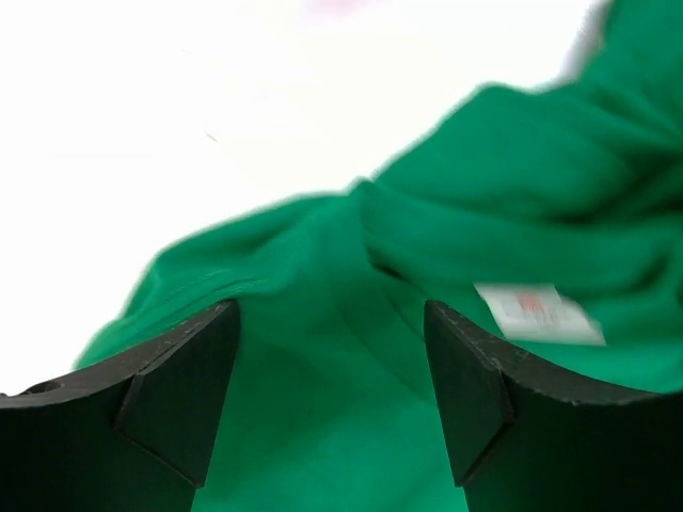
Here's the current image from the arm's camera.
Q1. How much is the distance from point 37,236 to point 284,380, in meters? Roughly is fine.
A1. roughly 0.16 meters

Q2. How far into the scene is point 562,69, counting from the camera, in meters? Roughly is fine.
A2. roughly 0.17 meters

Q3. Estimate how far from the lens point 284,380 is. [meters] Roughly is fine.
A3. roughly 0.16 meters

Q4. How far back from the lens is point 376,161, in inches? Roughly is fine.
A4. roughly 7 inches

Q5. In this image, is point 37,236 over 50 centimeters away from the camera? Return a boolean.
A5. false

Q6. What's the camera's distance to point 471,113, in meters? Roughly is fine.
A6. roughly 0.16 meters

